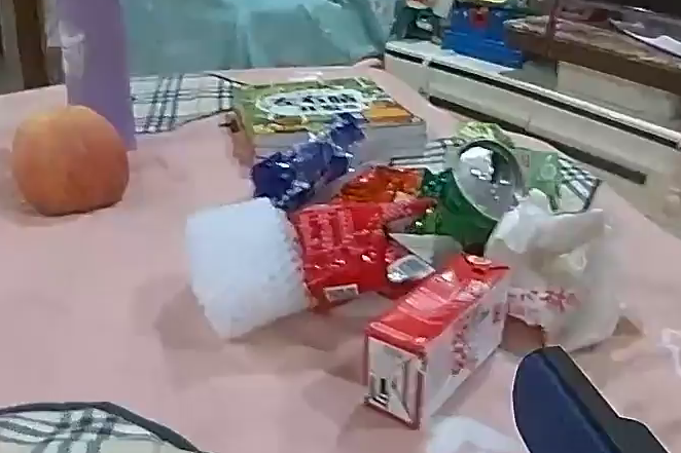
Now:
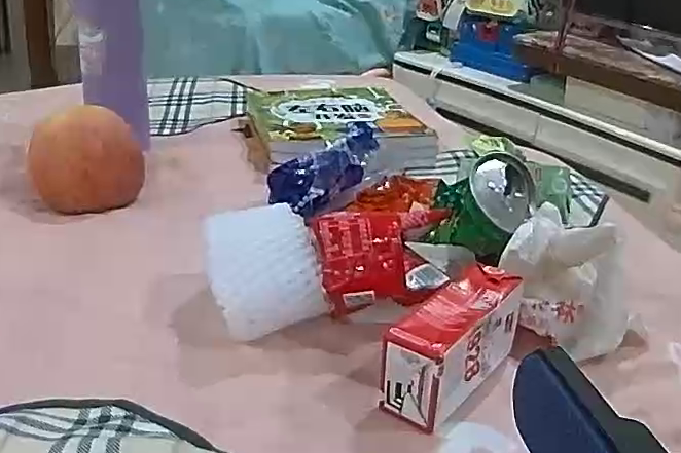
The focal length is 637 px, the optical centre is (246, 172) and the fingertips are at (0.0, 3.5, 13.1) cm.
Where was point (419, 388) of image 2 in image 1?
[404, 383]
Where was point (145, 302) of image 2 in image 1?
[130, 302]
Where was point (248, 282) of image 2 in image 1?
[230, 280]
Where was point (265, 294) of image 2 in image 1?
[248, 291]
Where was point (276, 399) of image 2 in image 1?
[260, 398]
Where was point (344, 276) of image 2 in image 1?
[324, 270]
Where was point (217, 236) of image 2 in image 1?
[200, 233]
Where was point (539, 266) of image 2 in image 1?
[527, 255]
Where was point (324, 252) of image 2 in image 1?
[304, 246]
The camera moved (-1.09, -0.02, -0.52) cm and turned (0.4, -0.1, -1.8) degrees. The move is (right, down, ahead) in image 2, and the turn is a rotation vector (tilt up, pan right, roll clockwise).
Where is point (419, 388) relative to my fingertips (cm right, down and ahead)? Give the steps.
Match in image 1: (404, 383)
Lens distortion: too large to triangulate
Depth: about 26.4 cm
Right of the camera: about 7.7 cm
Down from the camera: about 9.6 cm
Offset = (right, down, depth) - fingertips = (7.7, 9.6, 26.4) - (0.0, 3.5, 13.1) = (7.7, 6.1, 13.3) cm
If I closed now, would that point be between the fingertips? no
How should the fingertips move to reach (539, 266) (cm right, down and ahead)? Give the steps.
Match in image 1: (527, 255)
Lens distortion: too large to triangulate
Depth: about 31.3 cm
Right of the camera: about 15.7 cm
Down from the camera: about 5.1 cm
Offset = (right, down, depth) - fingertips = (15.7, 5.1, 31.3) - (0.0, 3.5, 13.1) = (15.7, 1.6, 18.2) cm
If I closed now, would that point be between the fingertips? no
